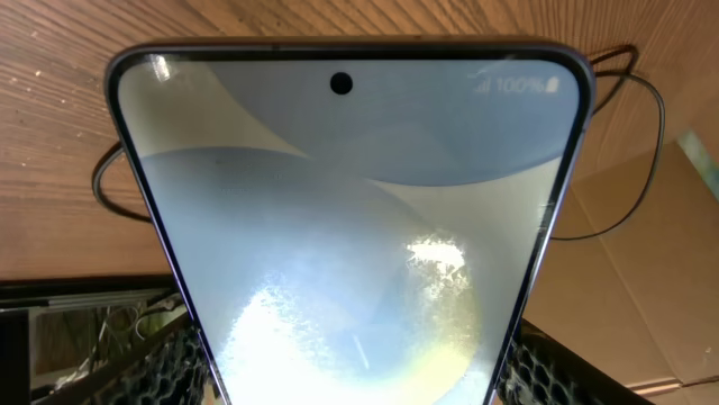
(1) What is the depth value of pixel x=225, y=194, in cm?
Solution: ~6.7 centimetres
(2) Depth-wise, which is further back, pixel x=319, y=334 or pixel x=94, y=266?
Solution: pixel x=94, y=266
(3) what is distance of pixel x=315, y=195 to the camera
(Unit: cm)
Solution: ~6.7 centimetres
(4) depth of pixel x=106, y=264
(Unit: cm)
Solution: ~38.8 centimetres
